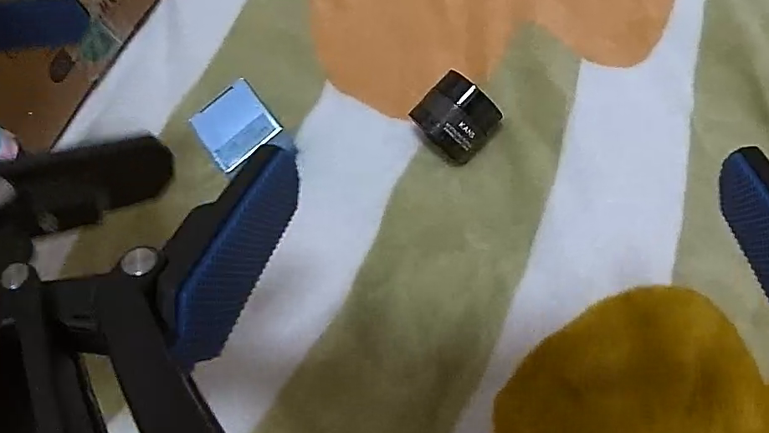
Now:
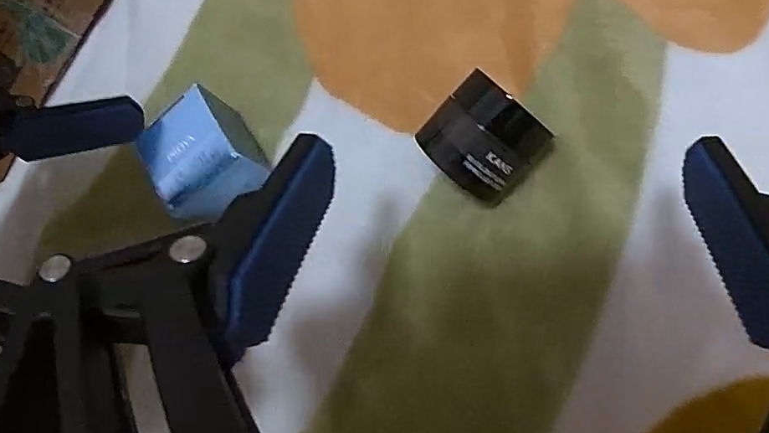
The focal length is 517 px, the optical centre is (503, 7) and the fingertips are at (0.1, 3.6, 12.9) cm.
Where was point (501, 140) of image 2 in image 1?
[469, 116]
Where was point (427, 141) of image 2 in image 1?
[418, 117]
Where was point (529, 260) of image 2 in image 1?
[487, 198]
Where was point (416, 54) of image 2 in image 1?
[405, 63]
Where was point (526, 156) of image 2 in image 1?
[484, 129]
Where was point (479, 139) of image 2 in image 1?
[455, 114]
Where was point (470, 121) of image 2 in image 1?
[449, 101]
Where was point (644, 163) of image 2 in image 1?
[563, 135]
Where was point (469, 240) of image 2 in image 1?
[444, 188]
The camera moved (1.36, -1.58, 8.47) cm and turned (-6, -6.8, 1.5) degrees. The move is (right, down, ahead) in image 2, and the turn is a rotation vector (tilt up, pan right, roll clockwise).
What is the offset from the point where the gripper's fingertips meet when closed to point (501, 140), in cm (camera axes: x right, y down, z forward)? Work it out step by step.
In image 1: (469, 116)
Lens distortion: small
Without the rotation = (469, 116) rotated by (6, 6.8, -1.5) degrees = (533, 60)
Shift in y = 60 − 140 = -80 px
Pixels from centre = 60 − 7 = 53 px
Depth = (focal length × move down − pixels from centre × move ahead) / shift = (517 × (-1.58) − 53 × 8.47) / (-80) = (-816.86 − 448.91) / (-80) = -1265.77 / (-80) = 15.8 cm
Right of the camera = (x − centre x) × depth / focal length = (501 − 503) × 15.8 / 517 = -0.1 cm
Down from the camera = (y − centre y) × depth / focal length = (140 − 7) × 15.8 / 517 = 4.1 cm
From the fingertips = (right, down, depth) − fingertips = (-0.1, 4.1, 15.8) − (0.1, 3.6, 12.9) = (-0.2, 0.5, 2.9) cm
Between the fingers? no
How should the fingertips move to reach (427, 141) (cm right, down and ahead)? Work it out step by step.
In image 1: (418, 117)
Lens distortion: small
Without the rotation = (418, 117) rotated by (6, 6.8, -1.5) degrees = (483, 62)
Shift in y = 62 − 141 = -79 px
Pixels from centre = 62 − 7 = 55 px
Depth = (focal length × move down − pixels from centre × move ahead) / shift = (517 × (-1.58) − 55 × 8.47) / (-79) = (-816.86 − 465.85) / (-79) = -1282.71 / (-79) = 16.2 cm
Right of the camera ≈ -2.5 cm
Down from the camera ≈ 4.3 cm
From the fingertips = (right, down, depth) − fingertips = (-2.5, 4.3, 16.2) − (0.1, 3.6, 12.9) = (-2.6, 0.7, 3.3) cm
Between the fingers? no
